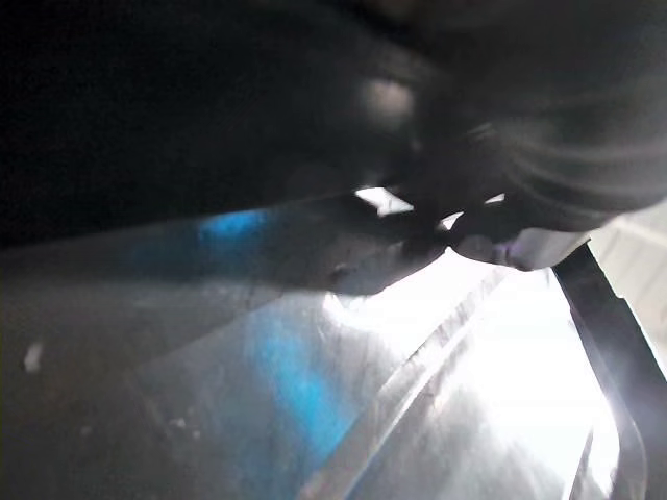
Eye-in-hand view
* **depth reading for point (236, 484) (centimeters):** 5.6
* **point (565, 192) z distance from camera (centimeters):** 7.1
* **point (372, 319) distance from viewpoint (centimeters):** 9.2
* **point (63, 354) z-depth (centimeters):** 5.2
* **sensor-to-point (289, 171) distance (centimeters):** 7.2
